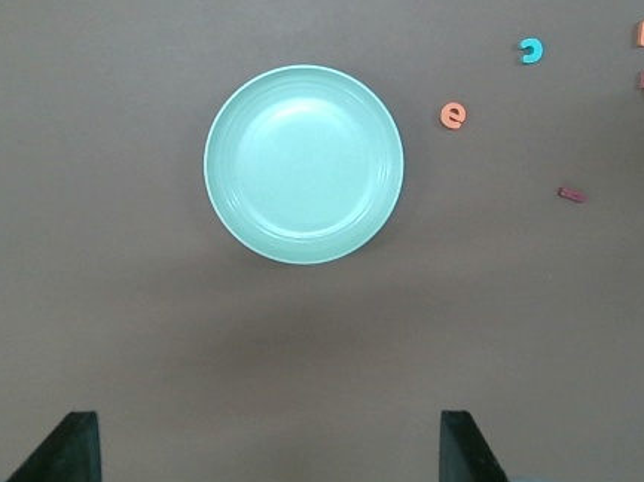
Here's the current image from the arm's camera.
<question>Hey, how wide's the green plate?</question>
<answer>About 19.6 centimetres</answer>
